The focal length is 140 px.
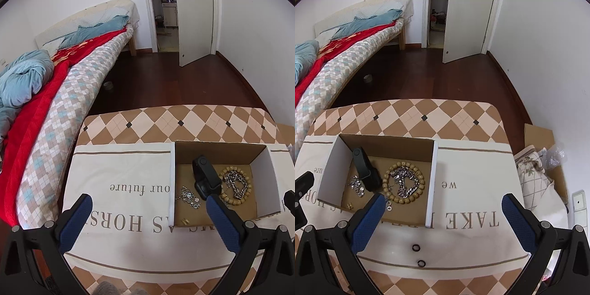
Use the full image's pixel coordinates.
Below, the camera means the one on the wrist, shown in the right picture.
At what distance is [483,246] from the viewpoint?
0.188 metres

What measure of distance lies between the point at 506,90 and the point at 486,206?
1.328m

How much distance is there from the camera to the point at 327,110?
0.322 m

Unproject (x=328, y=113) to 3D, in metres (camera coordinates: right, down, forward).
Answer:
(-0.352, -0.110, 0.315)

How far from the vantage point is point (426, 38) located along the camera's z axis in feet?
5.019

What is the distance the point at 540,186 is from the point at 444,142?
52.5 cm

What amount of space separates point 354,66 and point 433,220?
82.4 cm

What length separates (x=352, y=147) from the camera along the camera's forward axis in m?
0.231

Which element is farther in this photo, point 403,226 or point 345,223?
point 403,226

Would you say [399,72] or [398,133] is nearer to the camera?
[398,133]

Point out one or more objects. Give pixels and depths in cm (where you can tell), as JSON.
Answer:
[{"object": "wooden bead bracelet", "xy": [386, 181]}, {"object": "black smartwatch", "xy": [365, 170], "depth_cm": 19.4}, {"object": "checkered table", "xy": [421, 113], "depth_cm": 32.6}, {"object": "open cardboard box", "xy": [390, 140], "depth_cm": 20.9}, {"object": "small silver trinket chain", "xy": [356, 185]}, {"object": "cloth", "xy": [478, 193], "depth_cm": 23.9}]

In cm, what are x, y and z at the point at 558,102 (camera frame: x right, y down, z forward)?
(69.2, -28.3, 59.4)

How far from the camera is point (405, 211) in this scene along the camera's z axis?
0.211 m

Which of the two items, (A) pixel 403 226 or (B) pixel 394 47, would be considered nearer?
(A) pixel 403 226

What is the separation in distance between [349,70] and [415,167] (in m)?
0.681

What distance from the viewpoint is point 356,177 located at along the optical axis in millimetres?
231

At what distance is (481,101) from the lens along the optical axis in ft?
3.513

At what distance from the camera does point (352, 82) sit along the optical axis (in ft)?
3.742
